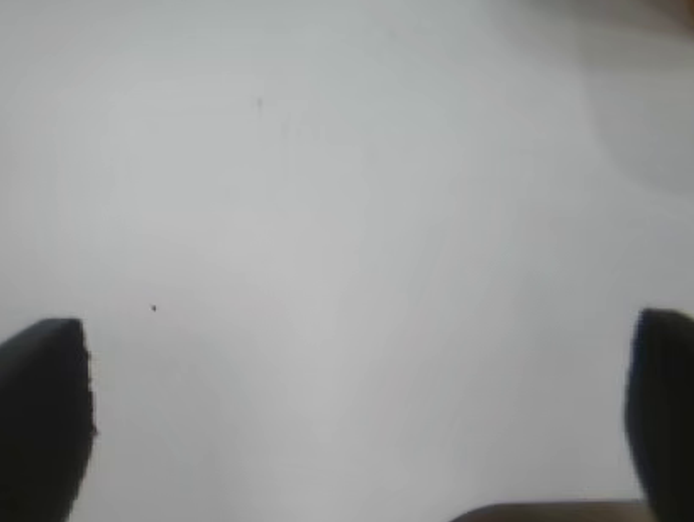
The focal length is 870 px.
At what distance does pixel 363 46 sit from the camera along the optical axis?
37.5cm

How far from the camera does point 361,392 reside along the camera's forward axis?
34.0cm

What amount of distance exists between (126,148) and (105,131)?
11 mm

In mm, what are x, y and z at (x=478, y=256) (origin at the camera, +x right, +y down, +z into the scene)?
(54, -2, 357)

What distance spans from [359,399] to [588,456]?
90 millimetres

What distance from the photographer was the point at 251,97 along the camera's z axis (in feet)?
1.20

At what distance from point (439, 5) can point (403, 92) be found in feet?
0.15

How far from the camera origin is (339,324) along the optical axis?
346mm

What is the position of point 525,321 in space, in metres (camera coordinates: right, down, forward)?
(0.072, 0.024, 0.352)

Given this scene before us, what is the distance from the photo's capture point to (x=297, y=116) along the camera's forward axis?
365 mm

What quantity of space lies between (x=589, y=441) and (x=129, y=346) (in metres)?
0.18

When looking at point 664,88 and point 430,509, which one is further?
point 664,88

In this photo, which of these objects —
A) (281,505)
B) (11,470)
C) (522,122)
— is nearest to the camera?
(11,470)

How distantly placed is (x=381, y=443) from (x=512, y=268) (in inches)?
3.44

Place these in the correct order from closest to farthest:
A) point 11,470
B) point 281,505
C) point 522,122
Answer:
point 11,470
point 281,505
point 522,122

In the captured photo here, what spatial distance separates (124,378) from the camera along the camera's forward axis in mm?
334

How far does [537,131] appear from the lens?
0.37 meters

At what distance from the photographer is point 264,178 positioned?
0.36 m

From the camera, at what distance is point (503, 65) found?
1.242ft

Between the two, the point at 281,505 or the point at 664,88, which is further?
the point at 664,88

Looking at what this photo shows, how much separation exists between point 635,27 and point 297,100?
0.518ft

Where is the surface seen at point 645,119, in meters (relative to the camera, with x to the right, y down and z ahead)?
(0.131, -0.062, 0.378)

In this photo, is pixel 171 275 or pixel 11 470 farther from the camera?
pixel 171 275
